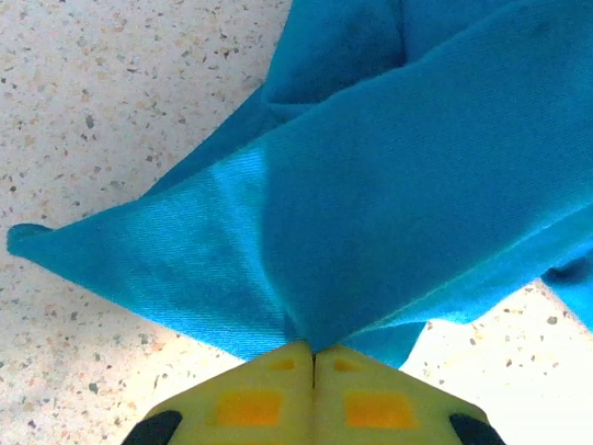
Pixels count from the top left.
Tell me the distance from the camera to the spot at pixel (242, 71). In millimetres, please. A rough figure will do.
169
What depth does the camera see the teal t-shirt located at (428, 157) at (millimetres)? A rough figure will do.
117
Between the spot at pixel (394, 72) and the spot at pixel (181, 357), which is nearer the lens?
spot at pixel (394, 72)
Where along the depth axis is the spot at pixel (117, 109), counting from the camera (millimetres)? A rough figure will do.
172
Can you estimate how far the spot at pixel (394, 72) is from the teal t-shirt located at (428, 157) (millimetres)? A rough figure will do.
27
How far from the camera would you say the spot at pixel (172, 65) is (millimetres)? A rough figure will do.
171
For this image, determine the depth of the spot at pixel (100, 90). In millimetres, please. A rough figure will do.
173
